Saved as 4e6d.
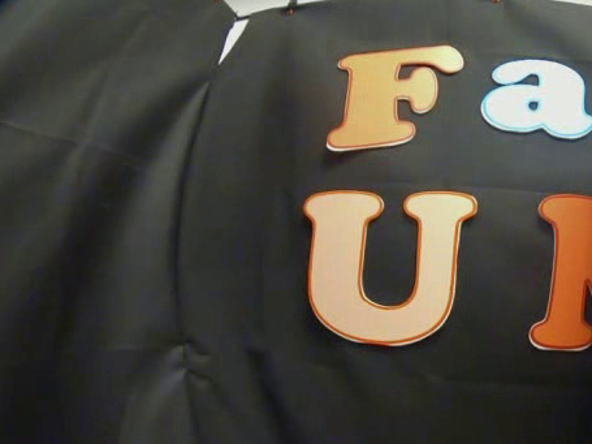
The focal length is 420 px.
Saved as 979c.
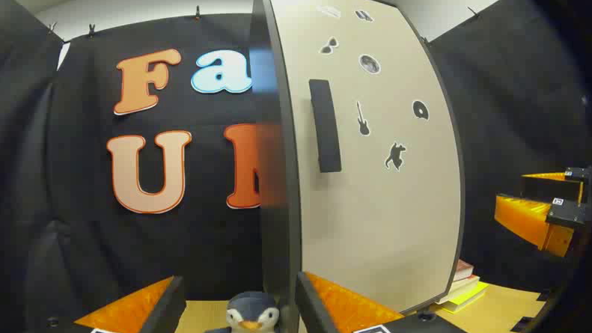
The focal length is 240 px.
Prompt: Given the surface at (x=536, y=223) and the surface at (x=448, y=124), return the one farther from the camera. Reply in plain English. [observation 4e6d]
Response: Probably the surface at (x=448, y=124).

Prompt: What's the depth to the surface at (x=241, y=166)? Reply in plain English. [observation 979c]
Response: It's 759 mm away.

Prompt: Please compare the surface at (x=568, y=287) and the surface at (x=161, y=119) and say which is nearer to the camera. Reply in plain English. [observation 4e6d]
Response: That would be the surface at (x=568, y=287).

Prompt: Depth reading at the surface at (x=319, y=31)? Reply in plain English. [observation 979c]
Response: Estimated at 396 mm.

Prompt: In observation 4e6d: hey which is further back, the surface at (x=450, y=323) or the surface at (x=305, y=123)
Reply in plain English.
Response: My answer is the surface at (x=305, y=123).

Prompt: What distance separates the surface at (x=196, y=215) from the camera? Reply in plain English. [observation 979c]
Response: It's 717 mm away.

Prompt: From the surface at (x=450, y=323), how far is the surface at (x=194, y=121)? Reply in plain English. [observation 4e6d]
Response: Estimated: 747 mm.

